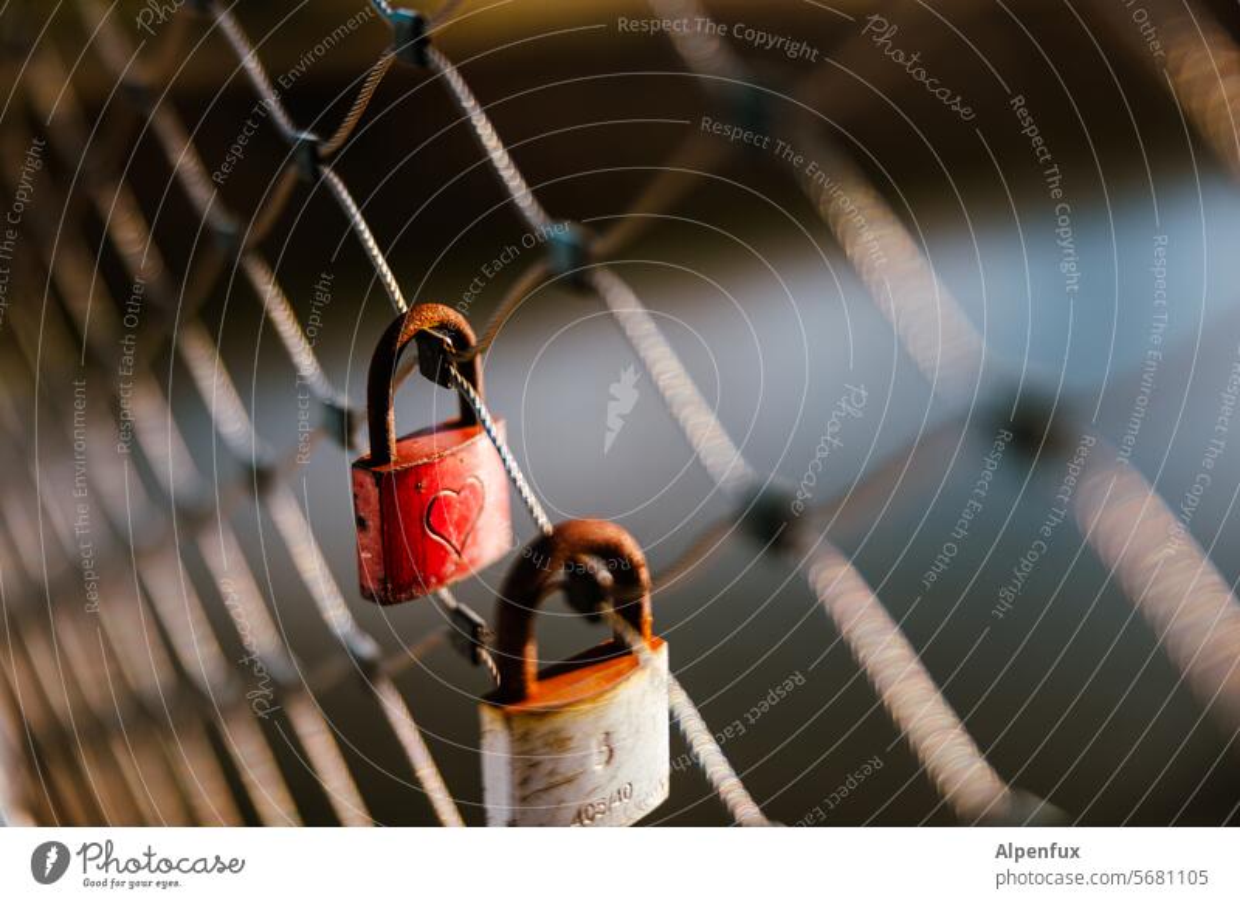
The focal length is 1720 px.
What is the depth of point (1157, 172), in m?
0.38
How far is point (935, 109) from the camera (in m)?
0.40
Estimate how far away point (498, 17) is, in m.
0.41
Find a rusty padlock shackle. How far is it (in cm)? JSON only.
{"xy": [546, 580], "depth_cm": 32.0}
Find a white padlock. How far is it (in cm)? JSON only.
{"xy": [577, 700], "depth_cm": 32.6}
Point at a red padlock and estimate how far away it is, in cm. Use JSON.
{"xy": [427, 474], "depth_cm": 34.9}
